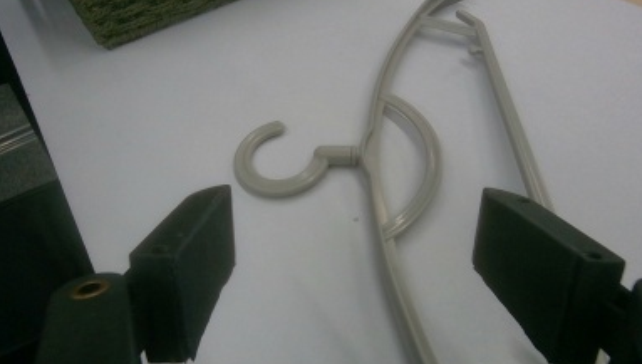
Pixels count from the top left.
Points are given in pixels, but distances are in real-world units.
Please compute the straight-line distance between the spot at pixel [163, 275] and the spot at pixel [617, 227]. Answer in a sentence.
Answer:
I'd say 25.2 cm.
How far are the spot at pixel [497, 133] and the spot at pixel [419, 131] from each other? Tell me briefly.
Answer:
Looks like 5.5 cm.
Range to the spot at pixel [178, 141]? Tell me briefly.
Answer:
Roughly 26.1 cm.
Need to know the nearer one: the spot at pixel [163, 275] or the spot at pixel [617, 227]. Answer in a sentence.
Answer:
The nearer one is the spot at pixel [163, 275].
farther from camera: the spot at pixel [228, 71] or the spot at pixel [324, 228]? Answer in a sentence.
Answer:
The farther one is the spot at pixel [228, 71].
How far does the camera sit from the spot at pixel [497, 133]? Answer in a sentence.
Answer:
I'd say 26.0 cm.
